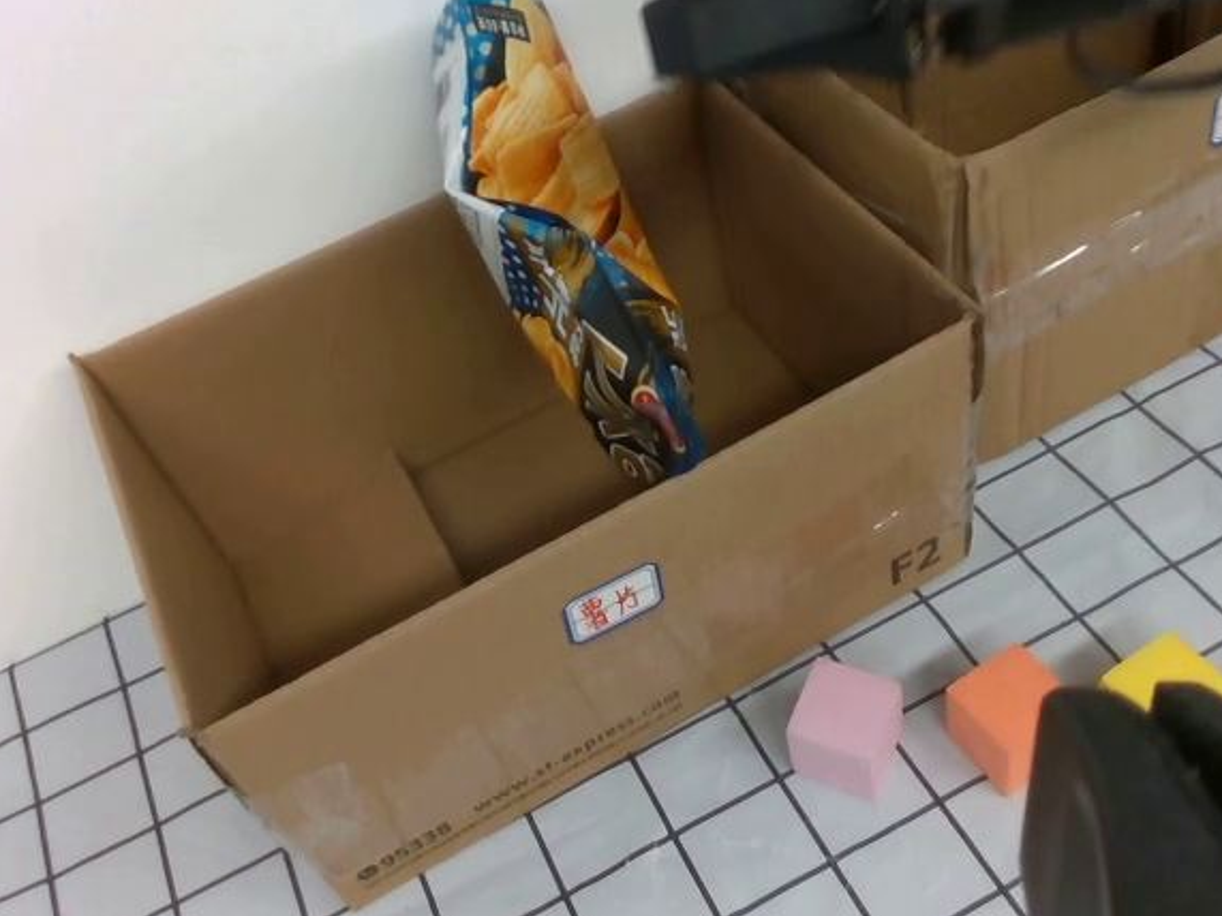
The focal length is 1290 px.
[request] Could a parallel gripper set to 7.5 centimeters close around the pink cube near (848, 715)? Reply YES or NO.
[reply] YES
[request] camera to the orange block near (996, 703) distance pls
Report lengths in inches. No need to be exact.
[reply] 20 inches
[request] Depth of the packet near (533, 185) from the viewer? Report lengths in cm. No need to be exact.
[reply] 48 centimeters
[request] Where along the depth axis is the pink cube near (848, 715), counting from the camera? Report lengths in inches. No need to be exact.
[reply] 20 inches
